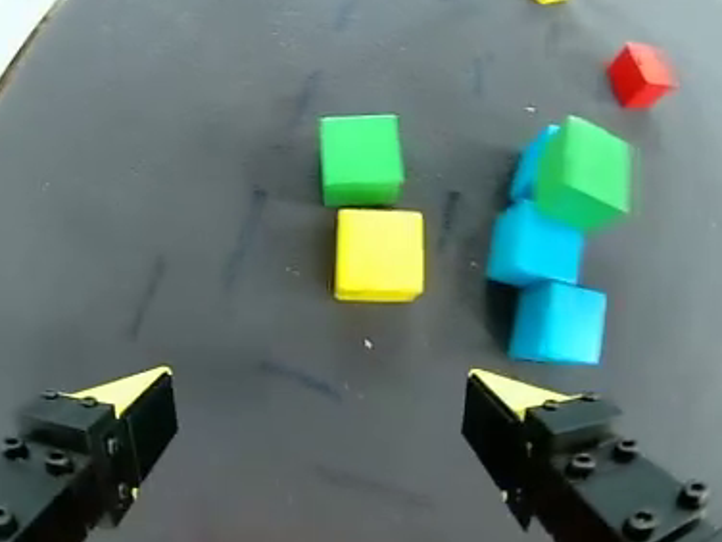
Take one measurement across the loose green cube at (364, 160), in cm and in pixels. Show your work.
Actual size ~ 3.2 cm
Edges: (319, 160), (402, 160)
Size in pixels = 402 - 319 = 83 px
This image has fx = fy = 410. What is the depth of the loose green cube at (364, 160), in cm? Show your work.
Distance from the camera = focal length * actual size / size in pixels = 410 * 3.2 / 83 = 15.8 cm
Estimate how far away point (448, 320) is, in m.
0.166
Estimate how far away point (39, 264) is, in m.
0.178
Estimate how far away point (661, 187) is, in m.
0.178
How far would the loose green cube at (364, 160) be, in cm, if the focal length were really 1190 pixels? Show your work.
Distance from the camera = focal length * actual size / size in pixels = 1190 * 3.2 / 83 = 45.9 cm
